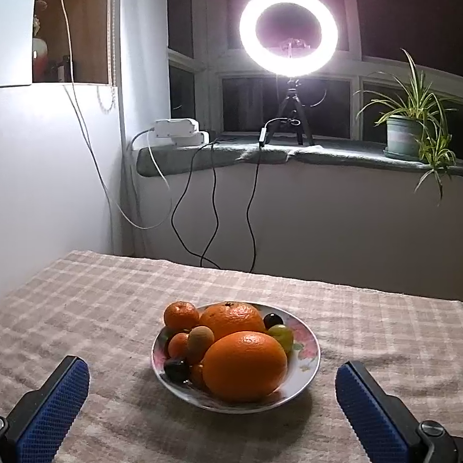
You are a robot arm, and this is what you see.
Compared with the left side of the image, does the right side show less or more of the white plate at x=303, y=359?

More

Suppose the robot wants the white plate at x=303, y=359 dead centre in its view. Should it rotate the camera left or right?

Right

